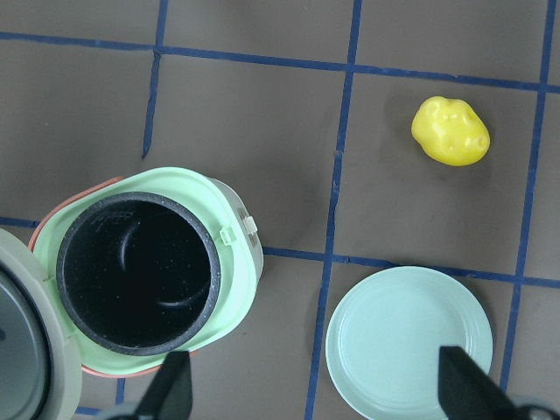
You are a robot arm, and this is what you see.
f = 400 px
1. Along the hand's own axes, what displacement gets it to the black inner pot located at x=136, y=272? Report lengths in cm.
left by 17.6 centimetres, down by 4.0 centimetres, forward by 29.4 centimetres
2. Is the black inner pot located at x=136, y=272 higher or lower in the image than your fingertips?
higher
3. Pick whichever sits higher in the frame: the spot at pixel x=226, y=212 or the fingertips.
the spot at pixel x=226, y=212
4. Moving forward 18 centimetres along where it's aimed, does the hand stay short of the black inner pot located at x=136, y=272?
yes
